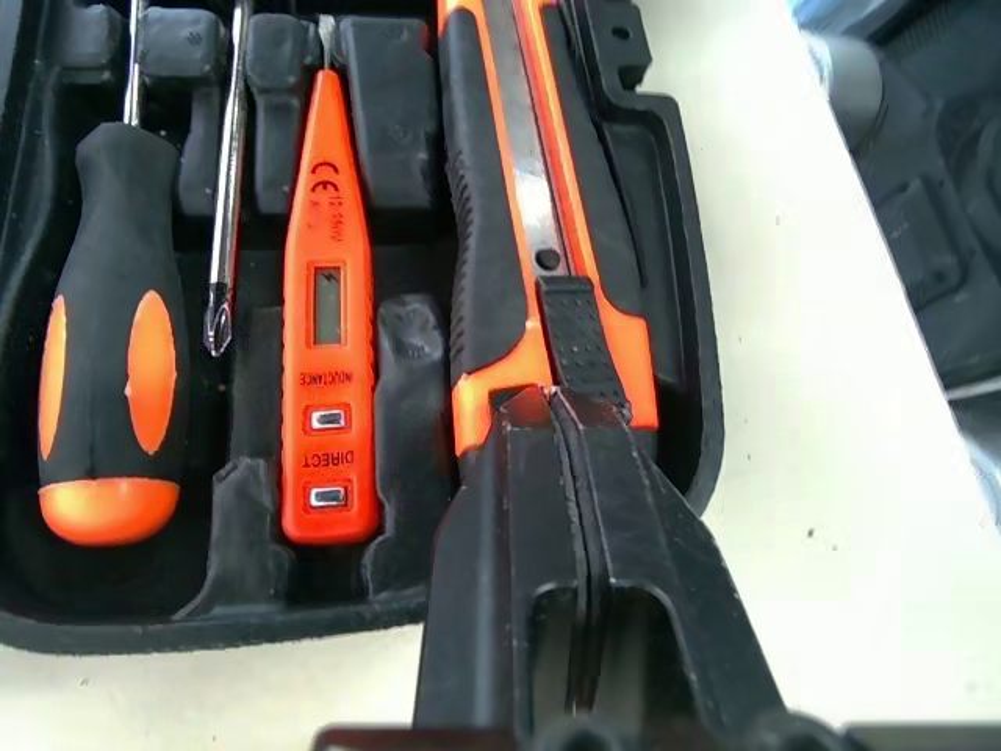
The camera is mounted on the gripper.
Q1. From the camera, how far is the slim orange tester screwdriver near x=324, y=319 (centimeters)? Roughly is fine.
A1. 12 centimeters

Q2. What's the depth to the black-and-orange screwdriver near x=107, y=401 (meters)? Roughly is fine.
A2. 0.11 meters

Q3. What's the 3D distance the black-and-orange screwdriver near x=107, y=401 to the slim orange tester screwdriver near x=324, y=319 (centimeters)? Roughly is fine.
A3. 4 centimeters

